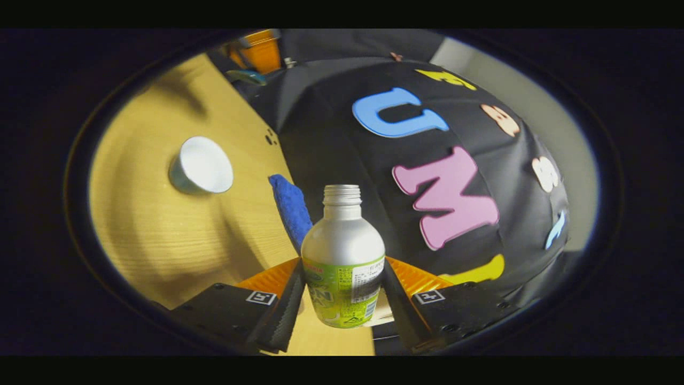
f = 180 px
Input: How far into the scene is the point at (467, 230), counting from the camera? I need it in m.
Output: About 0.475 meters.
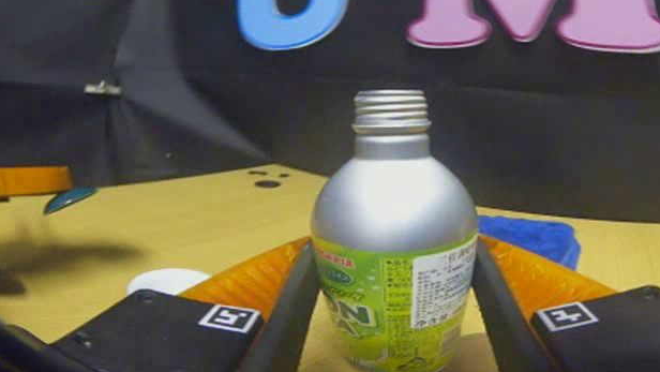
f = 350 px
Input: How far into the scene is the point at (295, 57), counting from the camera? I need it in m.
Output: About 0.630 meters.
